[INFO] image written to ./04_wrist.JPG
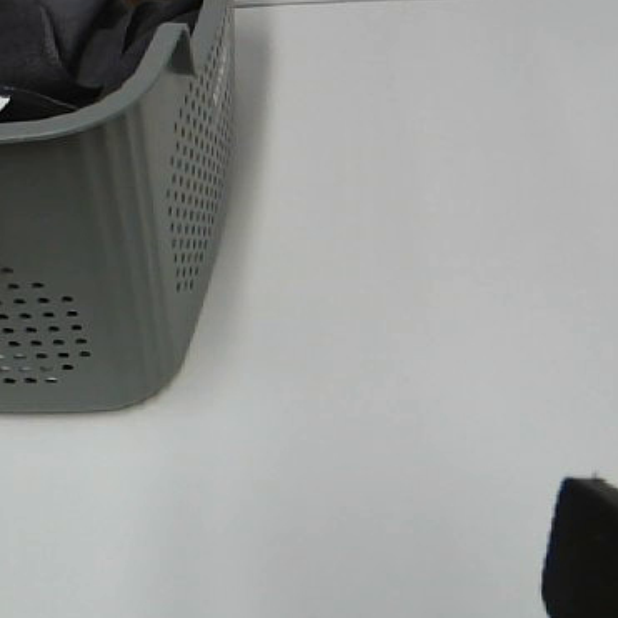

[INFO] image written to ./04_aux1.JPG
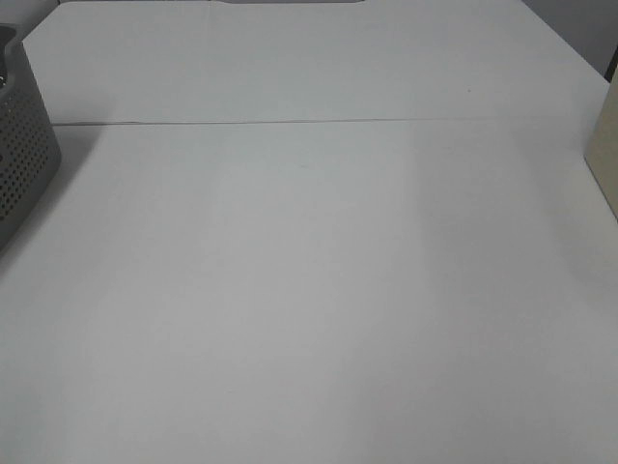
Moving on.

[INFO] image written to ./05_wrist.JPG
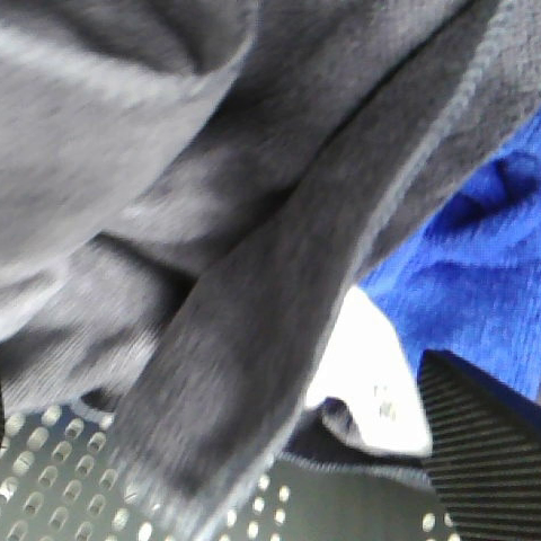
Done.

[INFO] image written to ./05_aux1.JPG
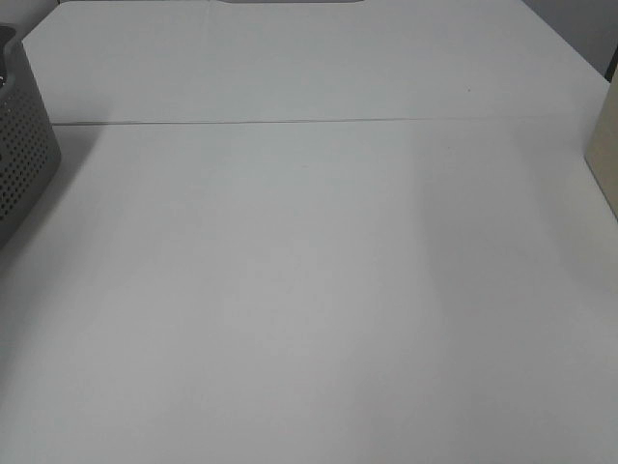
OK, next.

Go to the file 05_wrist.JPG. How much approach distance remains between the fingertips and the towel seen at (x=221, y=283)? 2.8 centimetres
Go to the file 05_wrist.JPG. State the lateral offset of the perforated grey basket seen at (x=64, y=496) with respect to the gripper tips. 5.0 centimetres left
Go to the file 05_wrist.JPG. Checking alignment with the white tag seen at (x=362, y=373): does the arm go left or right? right
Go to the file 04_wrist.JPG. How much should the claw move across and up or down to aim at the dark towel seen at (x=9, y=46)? 10.9 centimetres left / 5.4 centimetres up
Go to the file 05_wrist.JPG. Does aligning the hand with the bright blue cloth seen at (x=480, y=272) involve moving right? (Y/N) Y
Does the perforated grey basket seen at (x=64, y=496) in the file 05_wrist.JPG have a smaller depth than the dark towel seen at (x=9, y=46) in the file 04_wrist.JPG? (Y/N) Y
